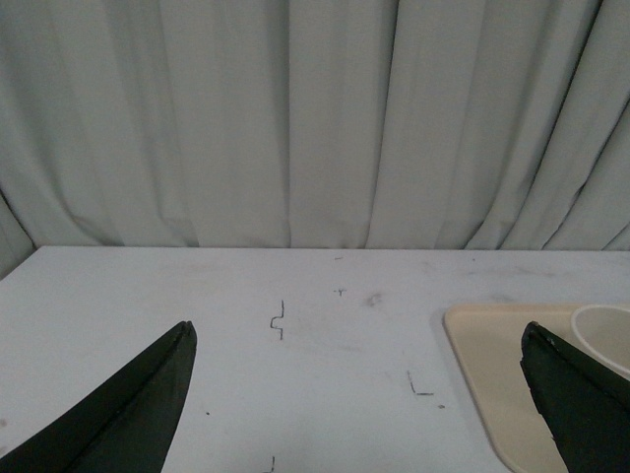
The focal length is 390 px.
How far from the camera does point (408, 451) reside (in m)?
0.34

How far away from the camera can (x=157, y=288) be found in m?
0.53

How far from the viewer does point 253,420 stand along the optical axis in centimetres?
36.4

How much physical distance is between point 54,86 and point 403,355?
0.52 metres

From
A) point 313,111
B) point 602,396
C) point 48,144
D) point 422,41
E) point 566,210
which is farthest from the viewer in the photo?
point 566,210

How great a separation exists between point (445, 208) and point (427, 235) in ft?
0.17

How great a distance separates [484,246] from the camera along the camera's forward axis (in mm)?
623

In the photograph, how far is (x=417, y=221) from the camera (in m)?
0.58

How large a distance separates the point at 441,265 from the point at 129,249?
18.91 inches

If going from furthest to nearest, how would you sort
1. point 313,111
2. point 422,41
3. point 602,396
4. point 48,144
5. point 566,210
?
point 566,210
point 48,144
point 313,111
point 422,41
point 602,396

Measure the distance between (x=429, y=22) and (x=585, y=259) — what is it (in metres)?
0.44

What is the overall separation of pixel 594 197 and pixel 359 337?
39.9 centimetres

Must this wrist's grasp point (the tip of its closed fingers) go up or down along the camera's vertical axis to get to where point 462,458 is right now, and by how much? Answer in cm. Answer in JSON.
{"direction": "down", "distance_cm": 16.5}

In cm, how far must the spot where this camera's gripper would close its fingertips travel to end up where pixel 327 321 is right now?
38.6

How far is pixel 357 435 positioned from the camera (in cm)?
35.3

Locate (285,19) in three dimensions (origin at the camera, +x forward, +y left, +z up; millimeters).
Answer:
(431, 32, 246)

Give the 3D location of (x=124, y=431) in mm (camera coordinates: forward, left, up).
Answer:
(69, 34, -34)

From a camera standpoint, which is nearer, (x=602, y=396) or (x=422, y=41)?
(x=602, y=396)

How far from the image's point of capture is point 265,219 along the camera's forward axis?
22.71 inches

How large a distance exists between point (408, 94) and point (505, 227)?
0.900ft

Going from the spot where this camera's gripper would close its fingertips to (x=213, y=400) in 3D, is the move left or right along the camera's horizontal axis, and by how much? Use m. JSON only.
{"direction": "left", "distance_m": 0.108}

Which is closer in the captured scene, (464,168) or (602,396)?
(602,396)

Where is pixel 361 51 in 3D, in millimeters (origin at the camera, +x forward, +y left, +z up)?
(438, -53, 214)

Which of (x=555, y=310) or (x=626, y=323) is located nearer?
(x=626, y=323)

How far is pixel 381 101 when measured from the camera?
1.558 ft

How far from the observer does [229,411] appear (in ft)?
1.22

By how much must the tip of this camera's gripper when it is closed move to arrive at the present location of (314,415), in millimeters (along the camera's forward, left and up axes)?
(268, 9, -142)
